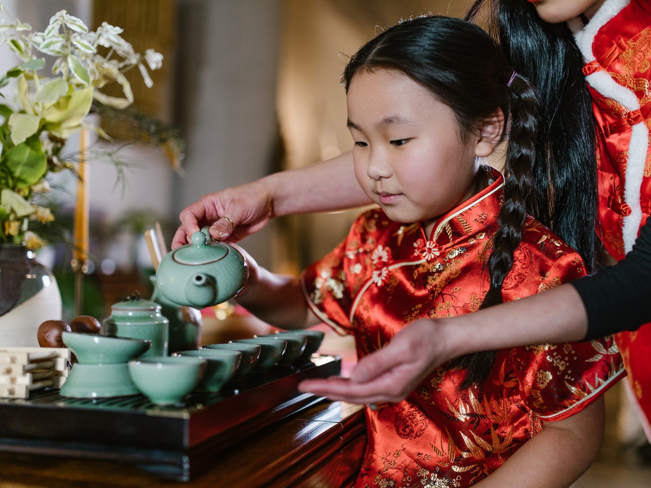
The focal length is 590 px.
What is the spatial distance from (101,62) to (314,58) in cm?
378

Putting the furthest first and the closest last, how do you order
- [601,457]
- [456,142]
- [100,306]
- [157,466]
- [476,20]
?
1. [601,457]
2. [100,306]
3. [476,20]
4. [456,142]
5. [157,466]

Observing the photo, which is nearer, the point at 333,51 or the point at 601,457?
the point at 601,457

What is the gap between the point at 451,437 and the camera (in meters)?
0.95

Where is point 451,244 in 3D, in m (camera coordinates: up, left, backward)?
(0.00, -0.22, -1.05)

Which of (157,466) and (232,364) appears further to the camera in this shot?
(232,364)

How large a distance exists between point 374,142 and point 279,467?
500 mm

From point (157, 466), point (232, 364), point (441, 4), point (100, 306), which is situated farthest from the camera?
point (441, 4)

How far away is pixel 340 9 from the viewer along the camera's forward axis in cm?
482

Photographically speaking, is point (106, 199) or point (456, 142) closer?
point (456, 142)

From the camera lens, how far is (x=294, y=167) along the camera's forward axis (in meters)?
4.74

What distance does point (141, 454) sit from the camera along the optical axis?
0.64 metres

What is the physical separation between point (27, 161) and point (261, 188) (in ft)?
1.46

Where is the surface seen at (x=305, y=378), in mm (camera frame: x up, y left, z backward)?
(-231, 34, -1007)

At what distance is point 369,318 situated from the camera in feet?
3.60

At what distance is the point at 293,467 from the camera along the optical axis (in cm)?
76

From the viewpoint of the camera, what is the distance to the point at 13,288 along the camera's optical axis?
102 centimetres

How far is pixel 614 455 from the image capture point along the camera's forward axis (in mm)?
2955

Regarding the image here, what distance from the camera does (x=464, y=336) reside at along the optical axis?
65cm

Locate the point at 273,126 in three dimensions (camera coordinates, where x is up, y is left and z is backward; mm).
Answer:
(906, 399, -4525)

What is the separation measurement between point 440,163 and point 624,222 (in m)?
0.31

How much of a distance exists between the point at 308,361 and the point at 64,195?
5.63 ft

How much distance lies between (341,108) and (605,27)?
412 cm
